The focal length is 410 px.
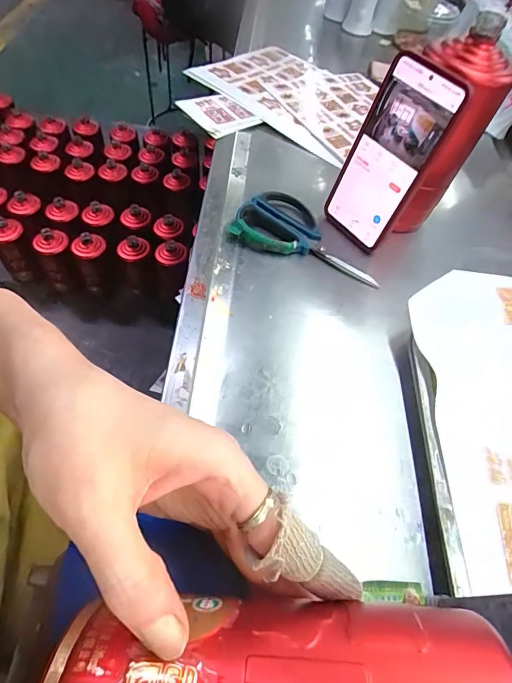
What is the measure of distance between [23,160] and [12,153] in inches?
1.25

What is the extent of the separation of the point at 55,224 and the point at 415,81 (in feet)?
3.095

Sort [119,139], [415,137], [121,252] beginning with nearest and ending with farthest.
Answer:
[415,137] < [121,252] < [119,139]

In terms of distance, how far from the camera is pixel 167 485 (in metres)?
0.162

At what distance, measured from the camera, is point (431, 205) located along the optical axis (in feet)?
1.537

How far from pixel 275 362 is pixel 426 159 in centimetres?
23.5

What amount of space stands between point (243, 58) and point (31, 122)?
0.894 meters

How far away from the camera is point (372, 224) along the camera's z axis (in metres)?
0.439

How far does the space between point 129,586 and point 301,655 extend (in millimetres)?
65

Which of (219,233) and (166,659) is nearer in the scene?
(166,659)

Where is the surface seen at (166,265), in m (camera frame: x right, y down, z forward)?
(-0.222, -0.187, 1.024)

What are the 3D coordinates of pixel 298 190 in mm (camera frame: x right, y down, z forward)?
(55, -195, 533)

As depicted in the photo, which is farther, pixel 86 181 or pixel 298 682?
pixel 86 181

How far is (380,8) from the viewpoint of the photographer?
0.873 m

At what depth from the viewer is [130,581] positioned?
138mm

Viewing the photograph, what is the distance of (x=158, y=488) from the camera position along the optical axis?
6.37 inches

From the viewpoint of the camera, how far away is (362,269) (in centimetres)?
43.6

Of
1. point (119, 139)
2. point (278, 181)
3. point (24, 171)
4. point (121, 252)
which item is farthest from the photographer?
point (119, 139)

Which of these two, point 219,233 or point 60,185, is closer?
point 219,233

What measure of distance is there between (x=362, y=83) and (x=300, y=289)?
0.510 metres

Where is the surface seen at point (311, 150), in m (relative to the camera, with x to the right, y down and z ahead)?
(0.076, -0.263, 0.569)

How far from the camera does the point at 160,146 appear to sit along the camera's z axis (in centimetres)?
126.1

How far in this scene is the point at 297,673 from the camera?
0.140m
